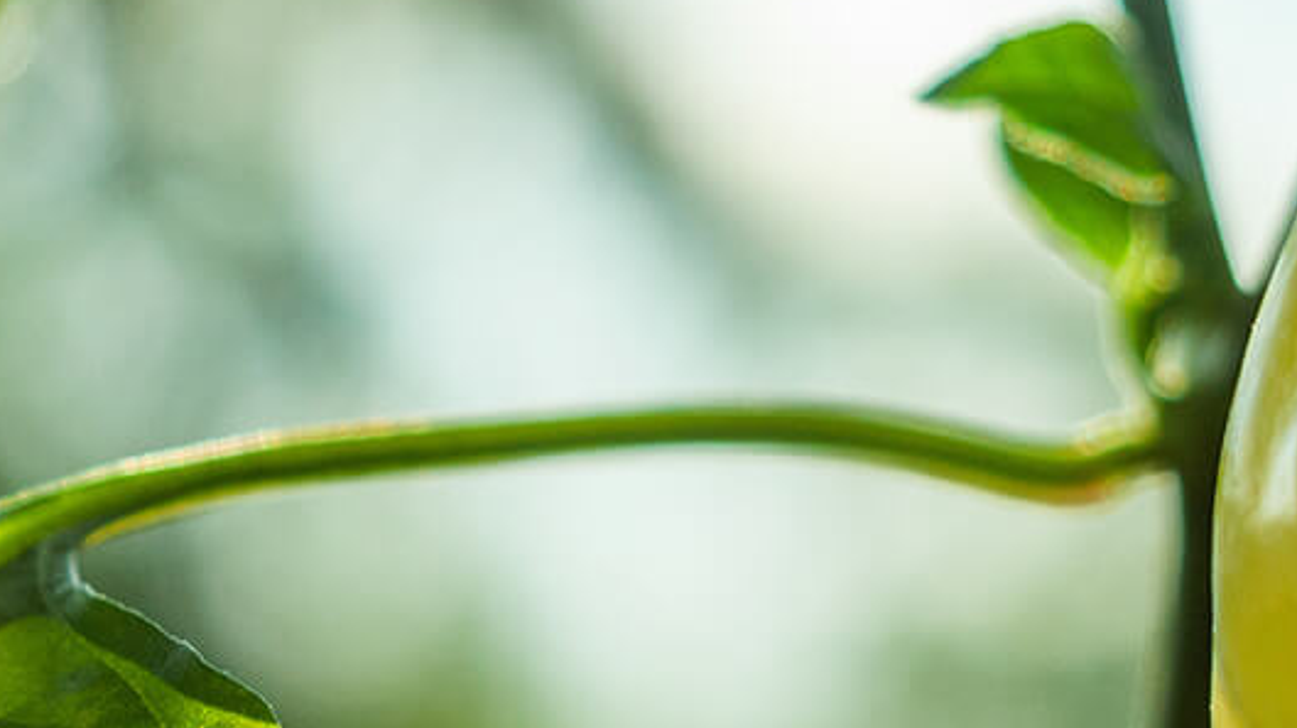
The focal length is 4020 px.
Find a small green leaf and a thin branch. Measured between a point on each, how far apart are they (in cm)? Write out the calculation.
Small green leaf: pixel (1084, 158), depth ≈ 23.3 cm
Thin branch: pixel (508, 444), depth ≈ 22.3 cm
Offset across the image ≈ 3.6 cm
Depth offset = 23.3 - 22.3 = 1.0 cm
Distance = sqrt(offset across the image^2 + depth offset^2) = sqrt(3.6^2 + 1.0^2) = 3.7 cm
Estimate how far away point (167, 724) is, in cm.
19.7
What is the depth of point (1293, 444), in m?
0.174
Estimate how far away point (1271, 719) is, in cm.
17.4
